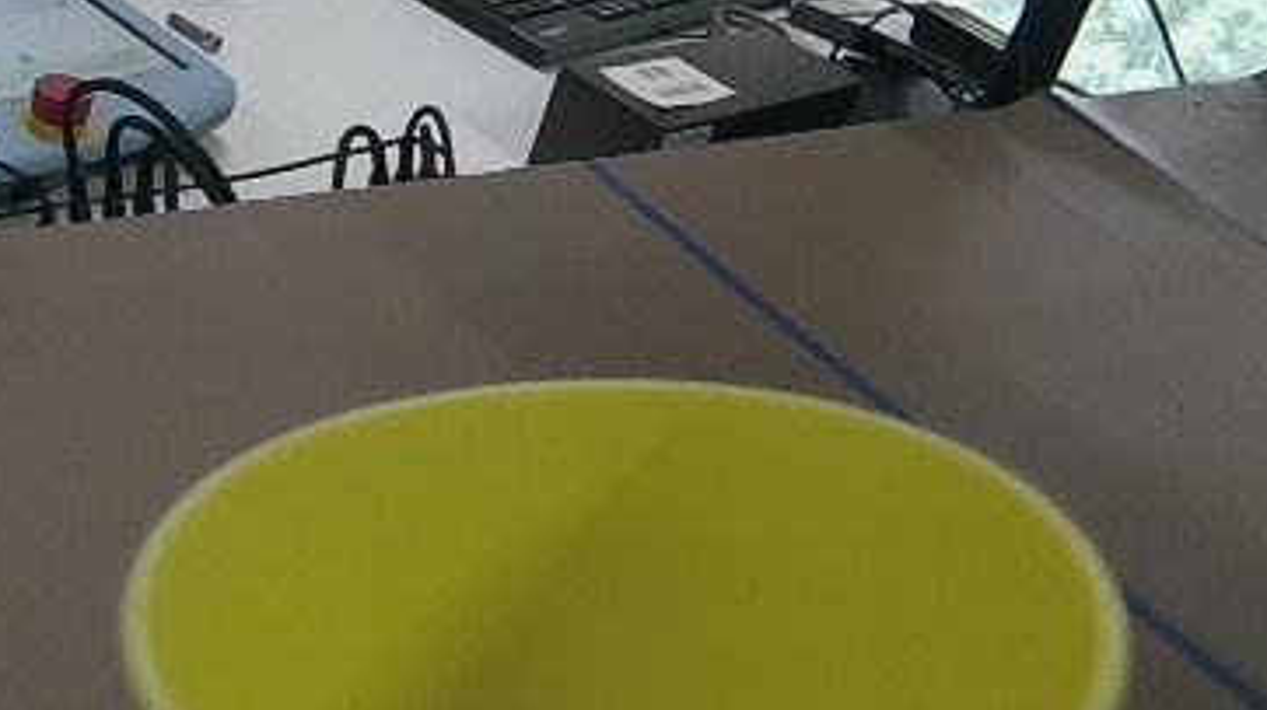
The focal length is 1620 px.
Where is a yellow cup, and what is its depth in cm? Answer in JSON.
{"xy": [565, 673], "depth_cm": 16.0}
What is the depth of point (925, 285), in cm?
72.5
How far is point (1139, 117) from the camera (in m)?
1.026
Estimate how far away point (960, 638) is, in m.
0.138
